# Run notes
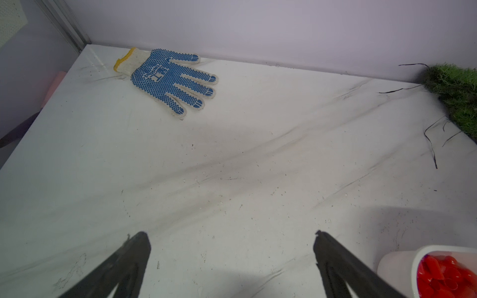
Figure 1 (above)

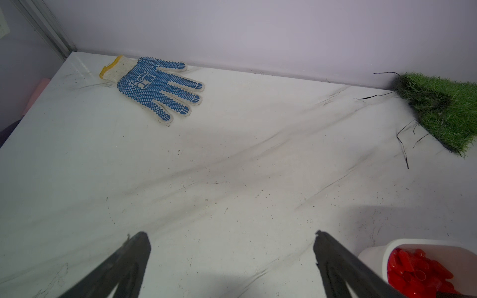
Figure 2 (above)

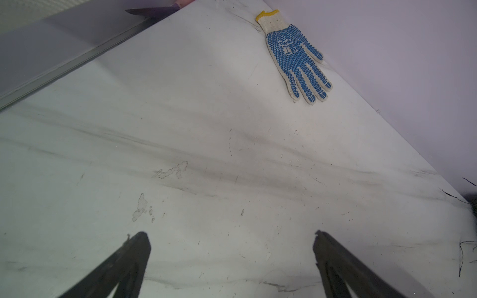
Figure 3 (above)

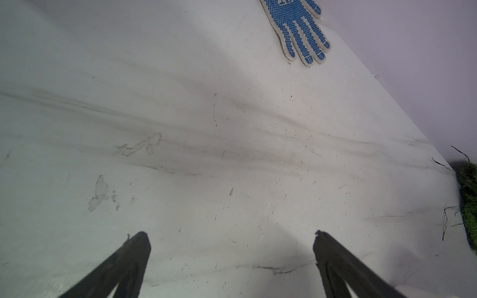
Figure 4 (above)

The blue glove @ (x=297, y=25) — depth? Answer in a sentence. The scene depth at the blue glove @ (x=297, y=25) is 307 mm.
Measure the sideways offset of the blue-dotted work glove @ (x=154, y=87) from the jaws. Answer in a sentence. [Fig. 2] Centering the tool tip on the blue-dotted work glove @ (x=154, y=87) calls for a sideways translation of 175 mm to the left.
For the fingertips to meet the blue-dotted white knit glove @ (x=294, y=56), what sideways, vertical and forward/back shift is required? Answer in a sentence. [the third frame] The fingertips will meet the blue-dotted white knit glove @ (x=294, y=56) after a gripper-frame move of 133 mm to the right, 87 mm up and 353 mm forward.
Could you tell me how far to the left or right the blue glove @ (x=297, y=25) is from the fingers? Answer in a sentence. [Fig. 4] The arm's lateral step to align the jaws with the blue glove @ (x=297, y=25) is 115 mm to the right.
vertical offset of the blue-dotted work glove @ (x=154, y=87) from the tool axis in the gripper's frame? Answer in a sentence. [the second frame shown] According to the wrist camera, the blue-dotted work glove @ (x=154, y=87) sits relative to the claw's center line at 30 mm up.
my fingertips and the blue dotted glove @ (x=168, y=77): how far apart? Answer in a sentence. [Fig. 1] Measured from the fingertips, the blue dotted glove @ (x=168, y=77) is 361 mm away.
